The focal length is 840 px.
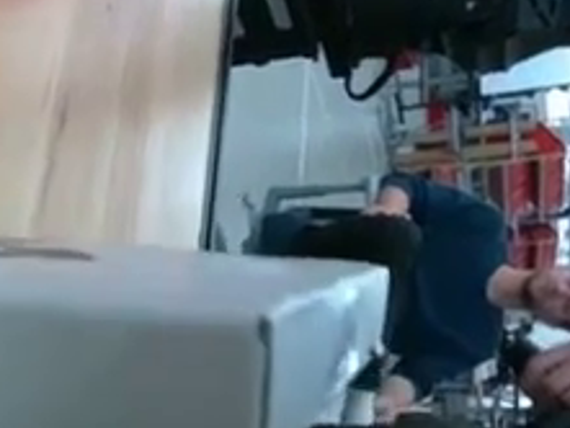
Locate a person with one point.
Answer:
[511, 295]

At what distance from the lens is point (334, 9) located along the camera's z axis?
0.76 meters

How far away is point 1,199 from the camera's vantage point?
0.798ft

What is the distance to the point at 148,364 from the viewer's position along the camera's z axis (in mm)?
74

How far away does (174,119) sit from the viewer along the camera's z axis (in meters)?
0.39

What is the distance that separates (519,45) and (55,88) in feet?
1.64

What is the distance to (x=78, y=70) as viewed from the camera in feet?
0.99

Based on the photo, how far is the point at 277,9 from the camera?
0.75m

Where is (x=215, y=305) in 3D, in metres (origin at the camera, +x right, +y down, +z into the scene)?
(-0.006, 0.008, 0.075)

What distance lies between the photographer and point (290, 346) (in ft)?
0.25

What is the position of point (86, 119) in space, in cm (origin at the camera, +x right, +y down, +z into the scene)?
(-7.3, -3.5, 30.3)

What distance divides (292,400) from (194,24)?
0.38 metres

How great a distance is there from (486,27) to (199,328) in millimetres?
675

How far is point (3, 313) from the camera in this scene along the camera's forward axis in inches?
3.04
